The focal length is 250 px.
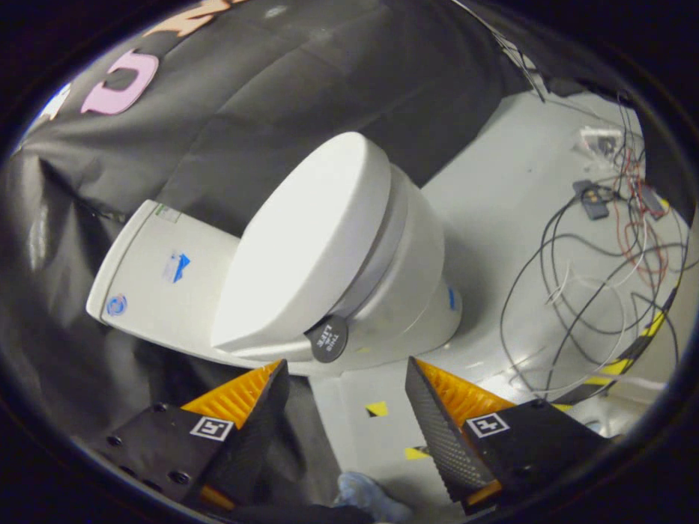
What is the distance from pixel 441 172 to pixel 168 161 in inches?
37.05

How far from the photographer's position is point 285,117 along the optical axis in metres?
0.552

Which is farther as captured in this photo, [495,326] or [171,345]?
[495,326]

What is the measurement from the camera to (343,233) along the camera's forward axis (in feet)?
0.630

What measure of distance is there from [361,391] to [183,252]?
0.636 meters

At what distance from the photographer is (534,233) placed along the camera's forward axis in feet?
1.595

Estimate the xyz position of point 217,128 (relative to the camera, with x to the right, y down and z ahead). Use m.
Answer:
(-0.369, -0.436, 0.517)

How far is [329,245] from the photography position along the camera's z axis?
0.622ft

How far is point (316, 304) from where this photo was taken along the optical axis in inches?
7.98

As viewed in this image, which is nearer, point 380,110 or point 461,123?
point 380,110

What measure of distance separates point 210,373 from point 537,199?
1.102m

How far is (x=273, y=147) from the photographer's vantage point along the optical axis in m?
0.617

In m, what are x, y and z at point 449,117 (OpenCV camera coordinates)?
(0.334, -0.570, 0.644)

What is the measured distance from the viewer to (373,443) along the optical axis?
49.5cm

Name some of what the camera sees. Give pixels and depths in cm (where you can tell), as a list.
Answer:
- tank (162,281): 41.5 cm
- white toilet (405,293)

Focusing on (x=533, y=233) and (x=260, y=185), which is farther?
(x=260, y=185)

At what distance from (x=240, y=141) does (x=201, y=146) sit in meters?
0.122

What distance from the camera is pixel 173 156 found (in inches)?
20.77
